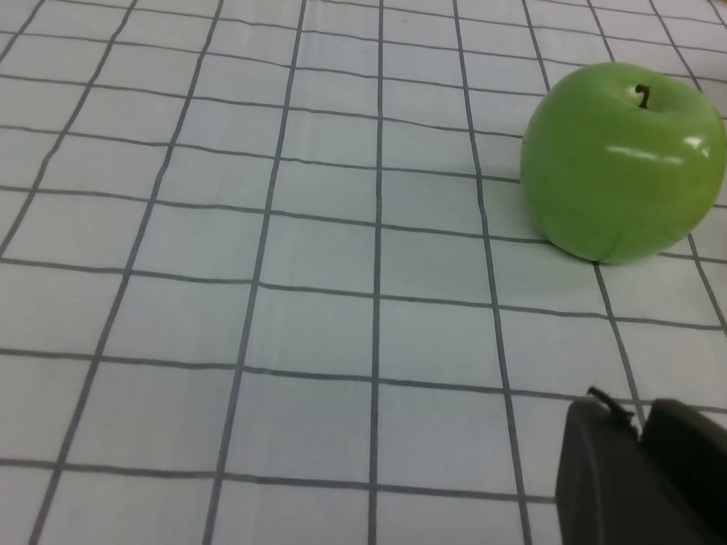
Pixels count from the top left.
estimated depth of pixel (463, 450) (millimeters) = 237
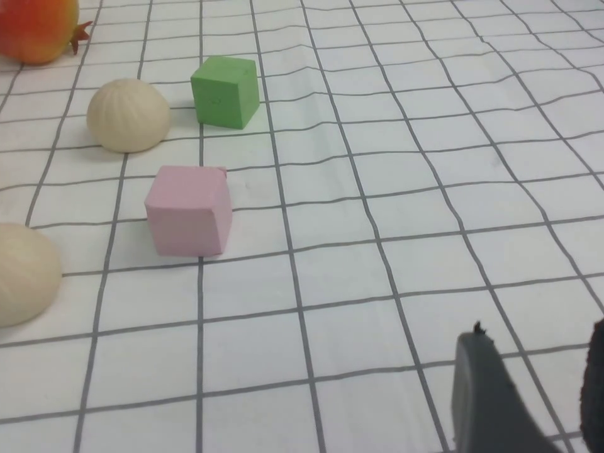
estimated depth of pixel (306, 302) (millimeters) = 280
